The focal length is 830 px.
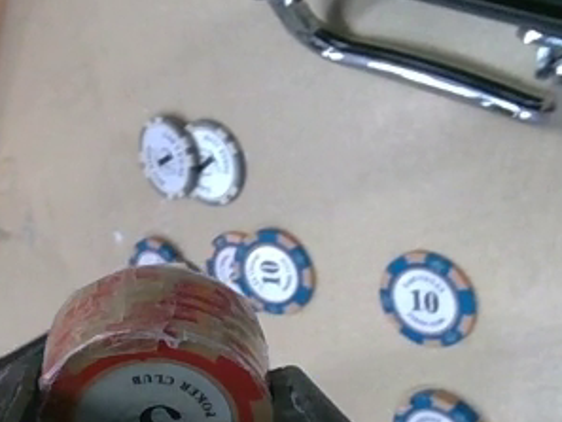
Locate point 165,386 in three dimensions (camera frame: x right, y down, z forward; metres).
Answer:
(-0.018, 0.027, 0.125)

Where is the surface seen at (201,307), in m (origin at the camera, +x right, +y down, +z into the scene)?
(-0.013, 0.016, 0.131)

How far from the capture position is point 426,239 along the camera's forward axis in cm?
32.4

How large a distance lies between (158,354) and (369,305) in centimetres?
23.4

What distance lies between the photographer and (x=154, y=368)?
0.123 m

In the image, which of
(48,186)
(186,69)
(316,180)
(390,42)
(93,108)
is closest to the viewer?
(390,42)

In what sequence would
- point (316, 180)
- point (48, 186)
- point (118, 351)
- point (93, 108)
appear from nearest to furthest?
point (118, 351), point (316, 180), point (93, 108), point (48, 186)

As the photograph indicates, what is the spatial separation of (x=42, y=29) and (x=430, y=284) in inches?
9.44

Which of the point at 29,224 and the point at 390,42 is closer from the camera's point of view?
the point at 390,42

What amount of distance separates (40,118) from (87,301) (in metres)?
0.339

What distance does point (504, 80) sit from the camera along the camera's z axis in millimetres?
287

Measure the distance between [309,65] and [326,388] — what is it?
14.6 centimetres

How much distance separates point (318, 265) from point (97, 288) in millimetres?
231

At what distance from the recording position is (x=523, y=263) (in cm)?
30.3

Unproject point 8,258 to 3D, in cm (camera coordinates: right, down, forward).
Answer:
(-17.7, 3.0, 51.6)

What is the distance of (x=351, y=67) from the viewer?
1.024ft

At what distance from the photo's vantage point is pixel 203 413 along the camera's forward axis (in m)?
0.129

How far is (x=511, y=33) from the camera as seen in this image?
0.281m

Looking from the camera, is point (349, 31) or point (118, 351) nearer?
point (118, 351)

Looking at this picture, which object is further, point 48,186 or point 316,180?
point 48,186

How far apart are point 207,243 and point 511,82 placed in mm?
168

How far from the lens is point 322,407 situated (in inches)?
4.66

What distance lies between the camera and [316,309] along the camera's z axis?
0.368 m
